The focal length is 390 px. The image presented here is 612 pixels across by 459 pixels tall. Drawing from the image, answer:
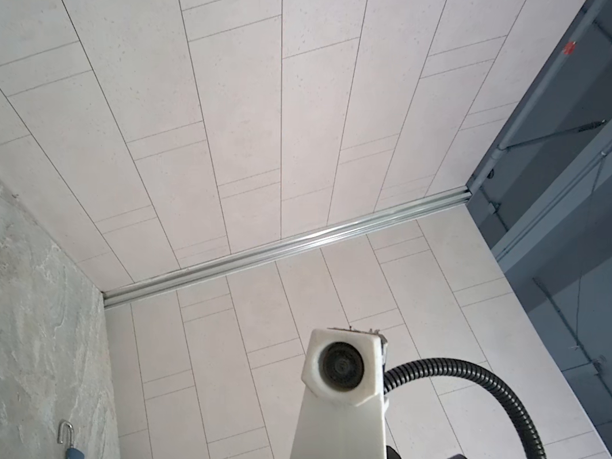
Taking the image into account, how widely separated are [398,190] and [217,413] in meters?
0.65

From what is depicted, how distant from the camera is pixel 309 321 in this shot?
3.005 ft

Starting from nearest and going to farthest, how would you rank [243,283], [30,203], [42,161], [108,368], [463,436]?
[42,161] → [30,203] → [108,368] → [463,436] → [243,283]

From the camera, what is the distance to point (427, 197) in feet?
3.52

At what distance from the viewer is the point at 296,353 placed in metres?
0.87

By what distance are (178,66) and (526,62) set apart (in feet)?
2.00

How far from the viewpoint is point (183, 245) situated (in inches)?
34.05

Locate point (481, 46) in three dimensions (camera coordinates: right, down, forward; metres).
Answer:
(0.268, -0.264, 0.743)

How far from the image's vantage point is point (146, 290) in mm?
906

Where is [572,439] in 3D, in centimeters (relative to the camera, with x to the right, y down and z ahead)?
(51.0, 39.1, 82.3)

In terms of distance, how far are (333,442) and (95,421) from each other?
0.61 meters

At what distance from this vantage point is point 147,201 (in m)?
0.72

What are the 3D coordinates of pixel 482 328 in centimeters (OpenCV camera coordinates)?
(38.2, 21.6, 93.5)

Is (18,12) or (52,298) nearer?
(18,12)

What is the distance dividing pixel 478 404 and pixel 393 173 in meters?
0.49

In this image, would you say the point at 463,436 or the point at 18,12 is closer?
the point at 18,12

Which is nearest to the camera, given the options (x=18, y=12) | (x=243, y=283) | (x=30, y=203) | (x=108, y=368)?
(x=18, y=12)

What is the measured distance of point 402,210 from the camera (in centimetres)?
105.8

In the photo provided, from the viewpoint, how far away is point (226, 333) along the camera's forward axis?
0.88 meters

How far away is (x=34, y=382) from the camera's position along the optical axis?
0.45 meters

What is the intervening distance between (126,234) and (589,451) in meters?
1.00

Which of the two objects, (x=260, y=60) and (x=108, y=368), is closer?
(x=260, y=60)

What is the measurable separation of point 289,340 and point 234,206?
0.32 meters
